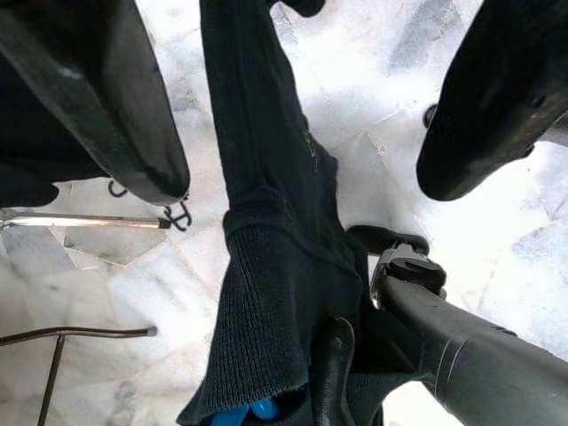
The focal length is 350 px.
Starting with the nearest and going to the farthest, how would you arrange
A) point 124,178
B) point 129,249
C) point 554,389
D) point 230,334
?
point 124,178, point 230,334, point 554,389, point 129,249

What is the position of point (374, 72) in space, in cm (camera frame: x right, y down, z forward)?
(19.3, -31.1, 75.0)

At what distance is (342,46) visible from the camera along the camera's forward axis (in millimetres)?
752

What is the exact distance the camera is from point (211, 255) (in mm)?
897

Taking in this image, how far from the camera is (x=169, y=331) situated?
3.151ft

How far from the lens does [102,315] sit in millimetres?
977

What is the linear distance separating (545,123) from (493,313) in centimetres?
89.1

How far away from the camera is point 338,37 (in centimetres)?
75.0

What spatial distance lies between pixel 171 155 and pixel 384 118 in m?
0.736

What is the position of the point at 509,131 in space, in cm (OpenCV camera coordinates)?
(4.4, -1.7, 6.9)

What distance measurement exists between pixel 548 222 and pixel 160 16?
0.988 m

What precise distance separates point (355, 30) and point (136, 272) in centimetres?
79.2

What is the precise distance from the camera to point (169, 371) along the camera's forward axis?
3.227 ft

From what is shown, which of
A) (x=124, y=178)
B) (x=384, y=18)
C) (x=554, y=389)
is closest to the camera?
(x=124, y=178)

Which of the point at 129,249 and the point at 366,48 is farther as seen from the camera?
the point at 129,249

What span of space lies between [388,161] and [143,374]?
878 mm

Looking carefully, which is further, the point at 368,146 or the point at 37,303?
the point at 37,303

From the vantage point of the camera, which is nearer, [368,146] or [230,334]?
[230,334]

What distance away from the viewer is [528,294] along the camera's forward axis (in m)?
0.790

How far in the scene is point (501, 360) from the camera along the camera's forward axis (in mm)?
246

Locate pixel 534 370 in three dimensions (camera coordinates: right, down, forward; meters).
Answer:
(0.162, 0.099, 0.227)

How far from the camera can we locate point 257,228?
4.72 inches

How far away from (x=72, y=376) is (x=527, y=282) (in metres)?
1.242
